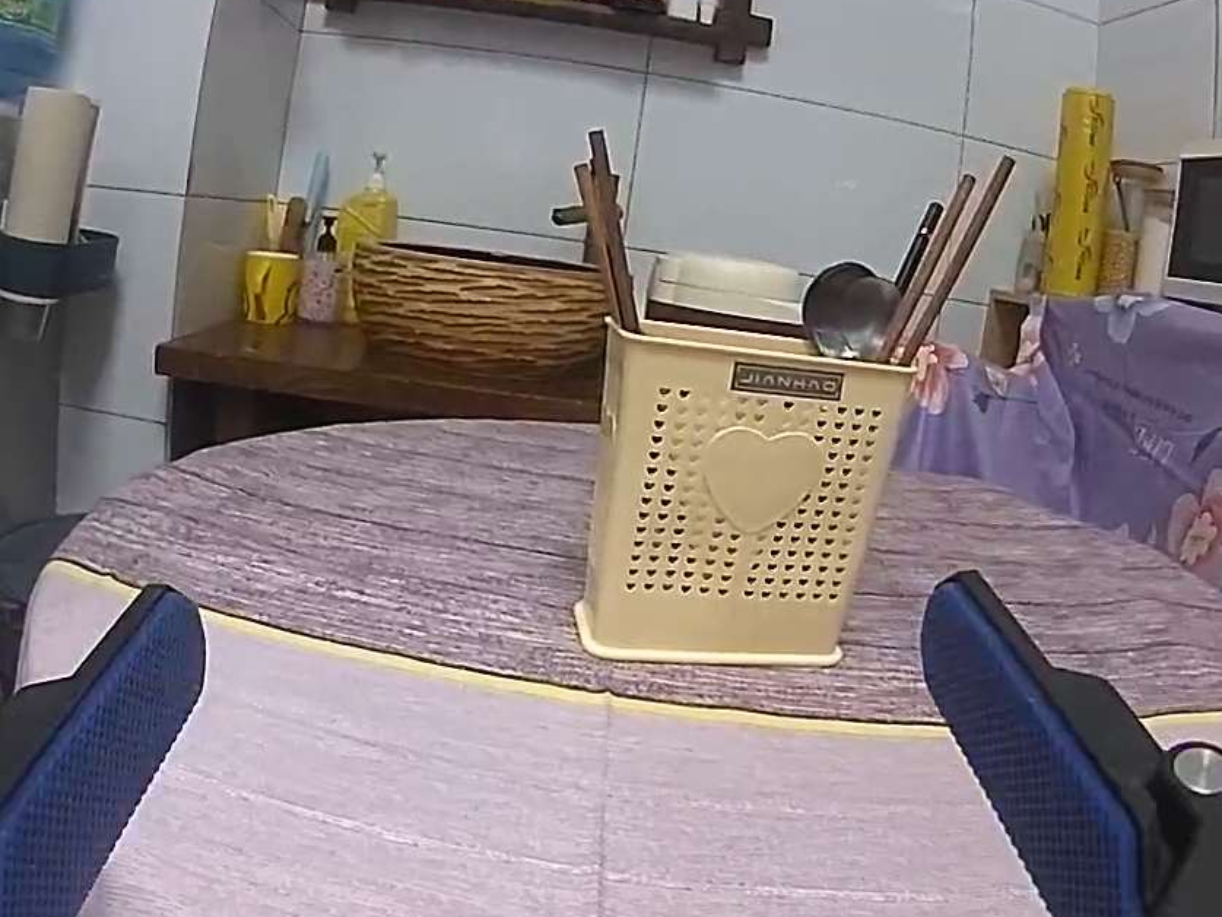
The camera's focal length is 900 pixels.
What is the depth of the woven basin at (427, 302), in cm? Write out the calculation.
Real span ≈ 13.8 cm
Edges: (470, 366), (484, 253)
Apparent span = √((484 - 470)² + (366 - 253)²) = 114 px
Distance = focal length · real span / apparent span = 900 · 13.8 / 114 = 108.9 cm
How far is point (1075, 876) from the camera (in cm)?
6.4
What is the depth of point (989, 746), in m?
0.088
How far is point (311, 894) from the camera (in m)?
0.216
